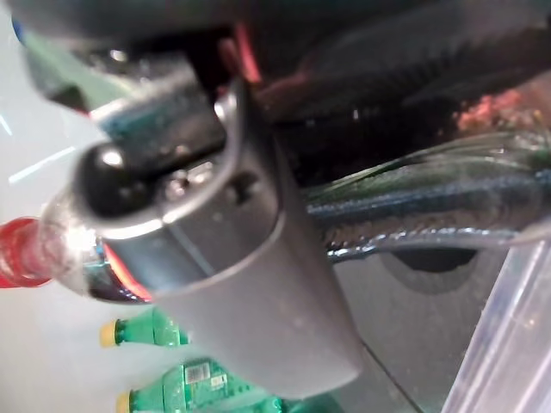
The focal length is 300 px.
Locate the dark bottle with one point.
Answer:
[431,206]

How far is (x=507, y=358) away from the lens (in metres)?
0.270
